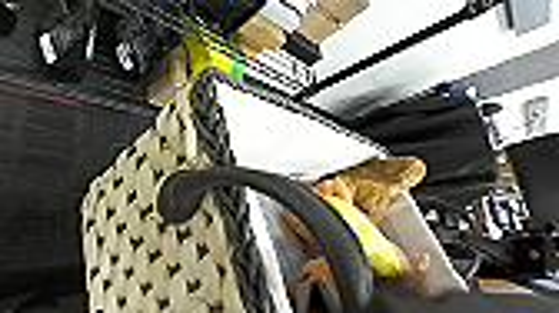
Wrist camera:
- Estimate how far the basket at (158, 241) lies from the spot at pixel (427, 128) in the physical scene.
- My estimate is 61.7 inches.
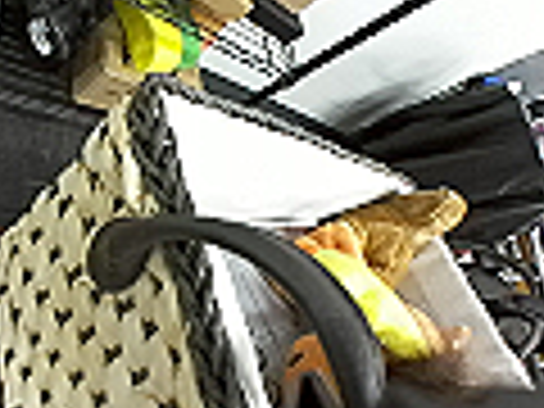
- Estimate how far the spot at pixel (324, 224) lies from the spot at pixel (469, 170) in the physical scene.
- My estimate is 45.8 inches.
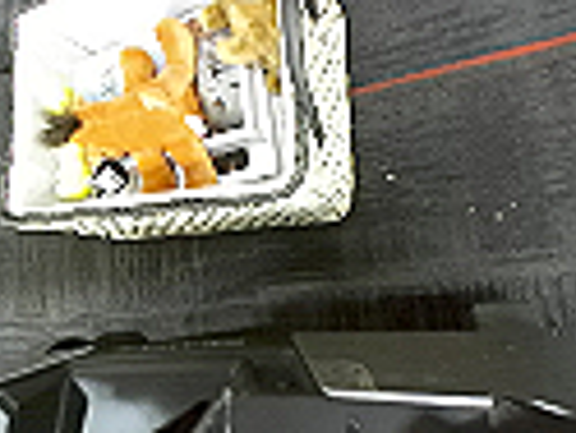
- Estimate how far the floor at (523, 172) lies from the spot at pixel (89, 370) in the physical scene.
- My estimate is 18.9 inches.
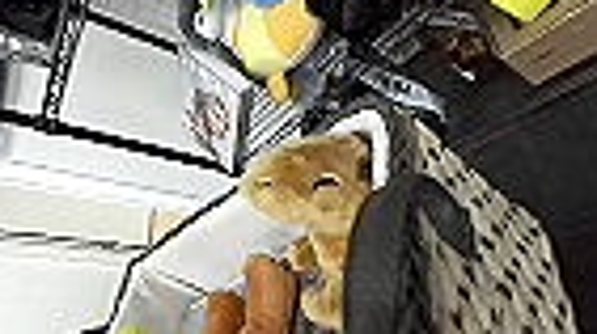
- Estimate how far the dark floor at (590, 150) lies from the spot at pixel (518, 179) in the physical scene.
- My estimate is 6.3 inches.
